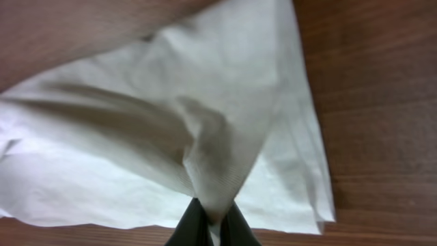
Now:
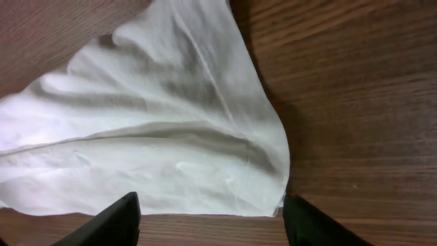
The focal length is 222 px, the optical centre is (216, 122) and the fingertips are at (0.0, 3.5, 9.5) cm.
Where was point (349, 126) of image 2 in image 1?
[414, 142]
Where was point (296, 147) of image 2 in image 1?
[352, 161]
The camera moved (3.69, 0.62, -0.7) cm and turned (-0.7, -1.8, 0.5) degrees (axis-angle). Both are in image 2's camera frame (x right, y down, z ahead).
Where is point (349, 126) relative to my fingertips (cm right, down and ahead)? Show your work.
Same point in image 1: (414, 142)
Lens distortion: small
With the camera's turn undone = (414, 142) rotated by (0.7, 1.8, -0.5) degrees = (427, 138)
Parallax in x = 427 − 349 = 78 px
Pixels from centre = 427 − 216 = 211 px
Depth = (focal length × move right − pixels from centre × move ahead) / parallax = (222 × 3.69 − 211 × (-0.7)) / 78 = (819.18 − (-147.7)) / 78 = 966.88 / 78 = 12.4 cm
Right of the camera = (x − centre x) × depth / focal length = (349 − 216) × 12.4 / 222 = 7.4 cm
Down from the camera = (y − centre y) × depth / focal length = (126 − 122) × 12.4 / 222 = 0.2 cm
From the fingertips = (right, down, depth) − fingertips = (7.4, 0.2, 12.4) − (0.0, 3.5, 9.5) = (7.4, -3.3, 2.9) cm
Is that point where the fingertips would close? no
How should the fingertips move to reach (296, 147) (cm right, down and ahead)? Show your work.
Same point in image 1: (352, 161)
Lens distortion: small
With the camera's turn undone = (352, 161) rotated by (0.7, 1.8, -0.5) degrees = (362, 158)
Parallax in x = 362 − 296 = 66 px
Pixels from centre = 362 − 216 = 146 px
Depth = (focal length × move right − pixels from centre × move ahead) / parallax = (222 × 3.69 − 146 × (-0.7)) / 66 = (819.18 − (-102.2)) / 66 = 921.38 / 66 = 14.0 cm
Right of the camera = (x − centre x) × depth / focal length = (296 − 216) × 14.0 / 222 = 5.0 cm
Down from the camera = (y − centre y) × depth / focal length = (147 − 122) × 14.0 / 222 = 1.6 cm
From the fingertips = (right, down, depth) − fingertips = (5.0, 1.6, 14.0) − (0.0, 3.5, 9.5) = (5.0, -1.9, 4.5) cm
Is that point where the fingertips would close? no
